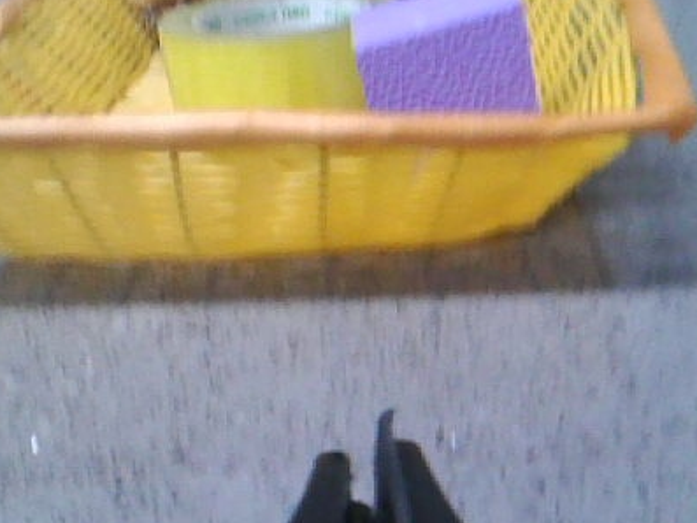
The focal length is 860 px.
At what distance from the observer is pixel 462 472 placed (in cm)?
21.8

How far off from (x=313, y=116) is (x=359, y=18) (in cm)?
6.6

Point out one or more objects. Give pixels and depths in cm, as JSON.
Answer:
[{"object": "yellow basket", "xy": [237, 167], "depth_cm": 27.4}, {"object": "tape", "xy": [264, 53], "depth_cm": 34.8}, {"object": "purple box", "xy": [448, 44], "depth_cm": 29.5}]

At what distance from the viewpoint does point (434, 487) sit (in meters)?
0.10

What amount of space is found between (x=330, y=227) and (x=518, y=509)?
129 millimetres

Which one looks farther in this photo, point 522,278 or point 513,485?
point 522,278

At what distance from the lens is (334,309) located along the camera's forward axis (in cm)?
28.8

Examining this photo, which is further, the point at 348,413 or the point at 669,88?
the point at 669,88

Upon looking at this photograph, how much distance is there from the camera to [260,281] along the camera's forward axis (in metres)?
0.31

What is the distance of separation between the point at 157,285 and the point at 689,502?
190 mm

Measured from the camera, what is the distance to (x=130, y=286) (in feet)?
1.02

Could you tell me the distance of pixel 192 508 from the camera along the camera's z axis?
0.21m

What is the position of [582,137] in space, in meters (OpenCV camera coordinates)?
(0.072, -0.038, 0.269)

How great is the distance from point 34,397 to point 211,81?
0.16 m

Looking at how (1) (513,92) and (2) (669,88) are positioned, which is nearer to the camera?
(2) (669,88)

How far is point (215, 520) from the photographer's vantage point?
211 mm

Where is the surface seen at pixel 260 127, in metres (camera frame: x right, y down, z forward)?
(-0.026, -0.040, 0.259)

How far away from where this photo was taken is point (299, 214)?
0.29 m
